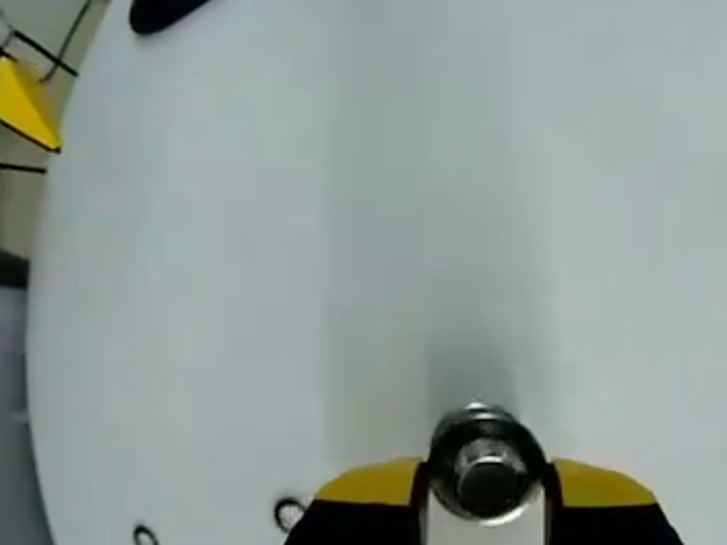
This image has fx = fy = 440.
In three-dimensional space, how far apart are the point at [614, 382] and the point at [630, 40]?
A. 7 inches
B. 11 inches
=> A
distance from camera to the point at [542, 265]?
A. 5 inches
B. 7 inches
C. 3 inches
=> B
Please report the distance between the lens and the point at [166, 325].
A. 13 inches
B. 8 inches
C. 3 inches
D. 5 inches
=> B
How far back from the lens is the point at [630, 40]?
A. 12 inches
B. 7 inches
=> B
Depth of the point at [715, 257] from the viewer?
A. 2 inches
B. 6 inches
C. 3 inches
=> B
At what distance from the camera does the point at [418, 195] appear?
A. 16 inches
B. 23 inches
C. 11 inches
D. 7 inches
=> D
